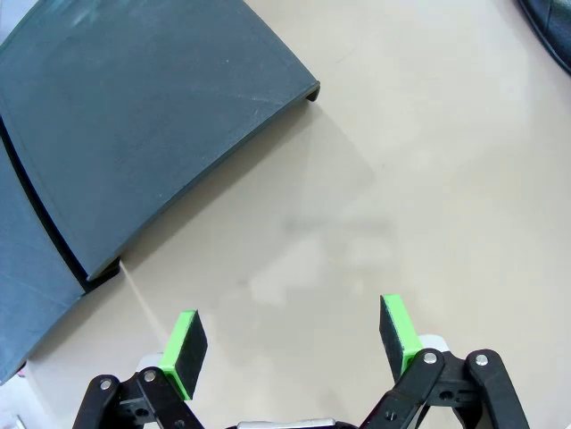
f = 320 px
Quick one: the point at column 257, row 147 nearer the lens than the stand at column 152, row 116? No
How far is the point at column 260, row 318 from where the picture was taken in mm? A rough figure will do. 246
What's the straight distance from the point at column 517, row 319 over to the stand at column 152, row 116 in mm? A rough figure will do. 319
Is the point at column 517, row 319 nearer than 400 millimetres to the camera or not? Yes
